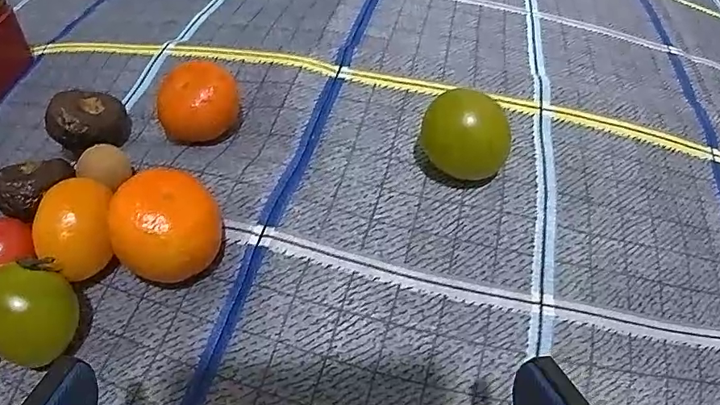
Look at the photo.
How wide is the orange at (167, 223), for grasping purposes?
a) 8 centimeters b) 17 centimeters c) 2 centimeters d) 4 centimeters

d)

